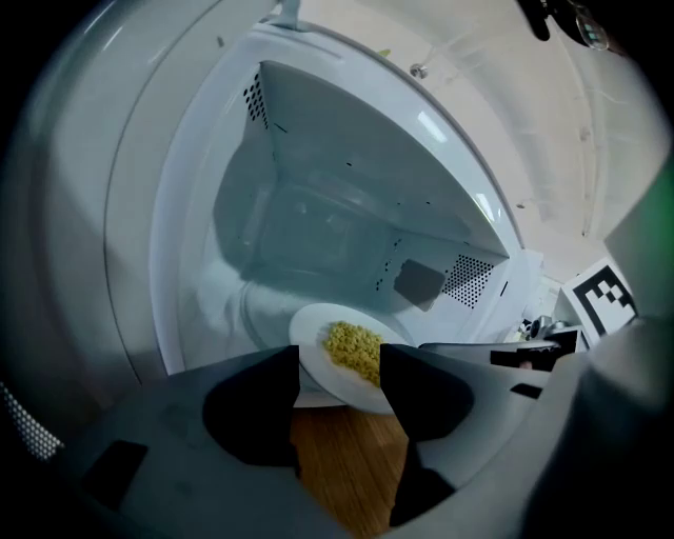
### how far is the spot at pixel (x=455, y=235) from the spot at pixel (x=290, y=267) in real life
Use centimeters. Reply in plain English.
Measured in 3D, the distance from the spot at pixel (x=290, y=267) to the spot at pixel (x=455, y=235) is 30.3 centimeters.

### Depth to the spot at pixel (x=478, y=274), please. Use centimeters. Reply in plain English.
The estimated depth of the spot at pixel (x=478, y=274) from the camera is 18.3 centimeters.

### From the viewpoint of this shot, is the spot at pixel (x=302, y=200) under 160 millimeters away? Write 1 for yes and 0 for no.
0

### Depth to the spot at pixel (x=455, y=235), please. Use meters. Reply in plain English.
The camera is separated from the spot at pixel (x=455, y=235) by 0.210 meters.

